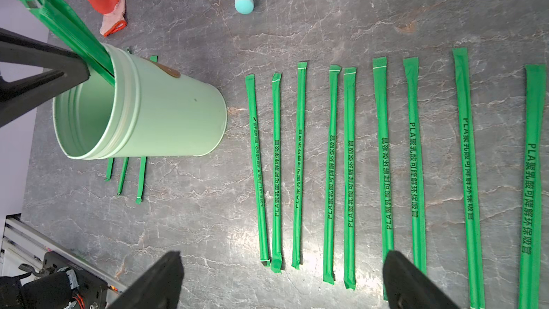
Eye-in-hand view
<question>What distance along the pointing axis separates the jaws from the mint-green cup at (168, 118)? Reply in plain English.</question>
<answer>In the pointing direction, the distance still to close between the jaws and the mint-green cup at (168, 118) is 16.9 centimeters.</answer>
<question>how far is the mint-green cup at (168, 118) off the gripper centerline, left or right? Reply in plain English.</question>
<answer>With respect to the gripper tips, the lateral displacement of the mint-green cup at (168, 118) is 12.2 centimeters to the left.</answer>
